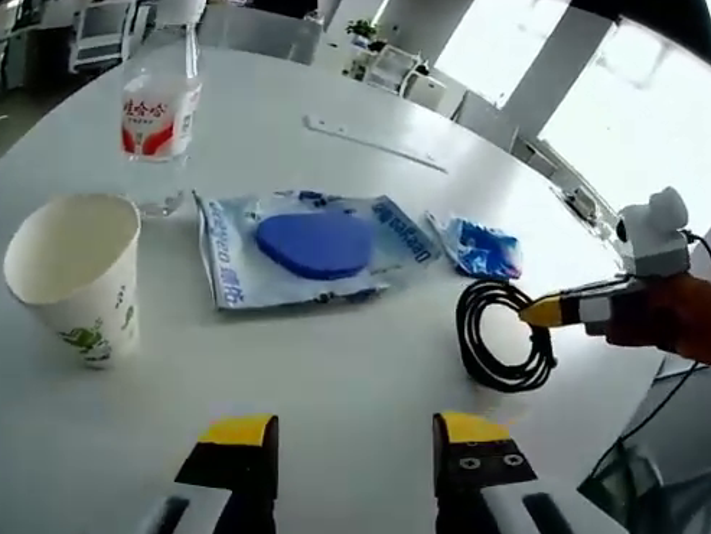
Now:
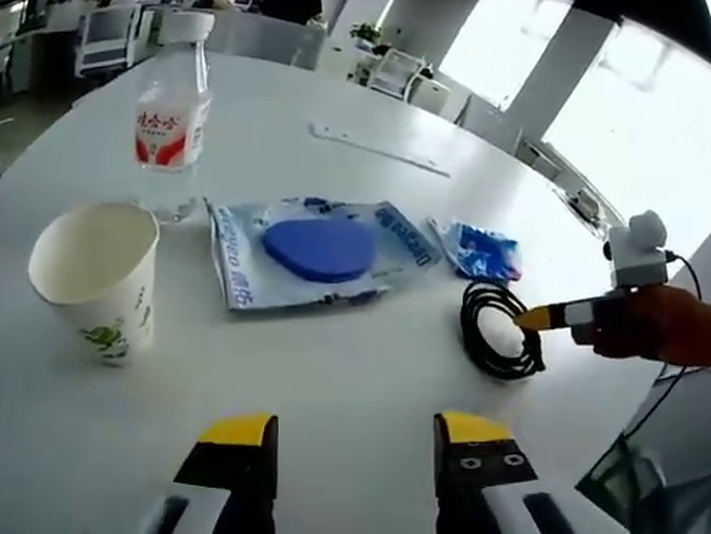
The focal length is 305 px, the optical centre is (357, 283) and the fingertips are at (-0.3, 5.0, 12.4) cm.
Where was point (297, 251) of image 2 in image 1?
[292, 247]
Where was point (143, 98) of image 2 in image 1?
[130, 86]
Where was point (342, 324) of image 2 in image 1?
[338, 323]
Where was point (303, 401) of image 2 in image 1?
[298, 403]
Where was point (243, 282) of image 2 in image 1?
[233, 280]
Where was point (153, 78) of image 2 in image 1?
[141, 65]
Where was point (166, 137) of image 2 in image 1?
[153, 126]
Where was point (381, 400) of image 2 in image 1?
[379, 402]
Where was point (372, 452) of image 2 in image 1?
[371, 456]
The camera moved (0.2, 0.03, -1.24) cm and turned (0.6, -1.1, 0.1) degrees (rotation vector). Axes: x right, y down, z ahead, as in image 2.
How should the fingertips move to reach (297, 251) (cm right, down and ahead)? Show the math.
In image 1: (292, 247)
Lens distortion: small
Corrected for the turn = (292, 247) rotated by (-0.6, 1.1, -0.1) degrees = (298, 250)
Disparity in x = 298 - 297 = 1 px, too small to triangulate
Depth ≈ 24.6 cm
Right of the camera = (x - centre x) × depth / focal length = (297 - 357) × 24.6 / 305 = -4.8 cm
Down from the camera = (y - centre y) × depth / focal length = (251 - 283) × 24.6 / 305 = -2.6 cm
Offset = (right, down, depth) - fingertips = (-4.8, -2.6, 24.6) - (-0.3, 5.0, 12.4) = (-4.5, -7.6, 12.2) cm
Between the fingers? no
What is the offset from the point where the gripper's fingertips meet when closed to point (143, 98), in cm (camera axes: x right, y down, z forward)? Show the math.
In image 1: (130, 86)
Lens distortion: too large to triangulate
Depth ≈ 13.8 cm
Right of the camera ≈ -14.3 cm
Down from the camera ≈ -12.4 cm
Offset = (right, down, depth) - fingertips = (-14.3, -12.4, 13.8) - (-0.3, 5.0, 12.4) = (-14.0, -17.4, 1.4) cm
Between the fingers? no
